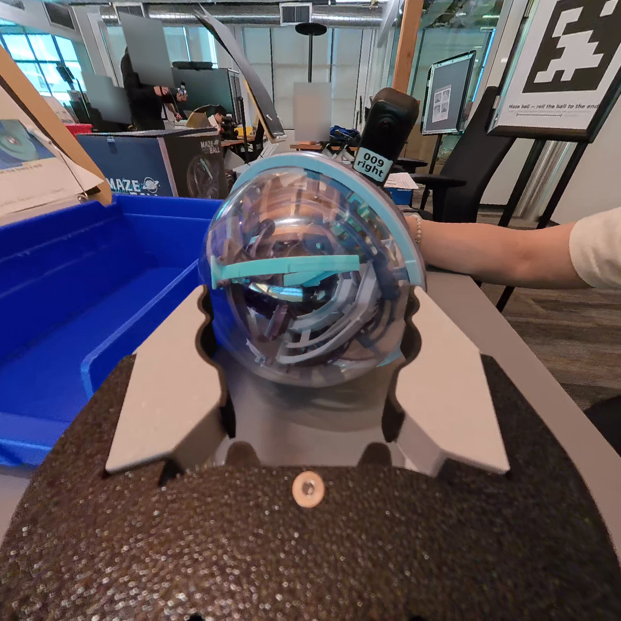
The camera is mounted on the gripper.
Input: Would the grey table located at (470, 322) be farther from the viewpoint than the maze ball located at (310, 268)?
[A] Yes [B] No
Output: A
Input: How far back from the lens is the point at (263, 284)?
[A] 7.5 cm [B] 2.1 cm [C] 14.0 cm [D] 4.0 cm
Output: C
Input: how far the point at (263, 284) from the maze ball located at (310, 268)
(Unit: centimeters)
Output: 2.9 cm.
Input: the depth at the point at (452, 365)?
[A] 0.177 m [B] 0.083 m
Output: B
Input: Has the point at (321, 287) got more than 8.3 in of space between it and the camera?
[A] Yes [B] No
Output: B
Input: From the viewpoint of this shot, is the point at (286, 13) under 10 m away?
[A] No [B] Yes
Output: B
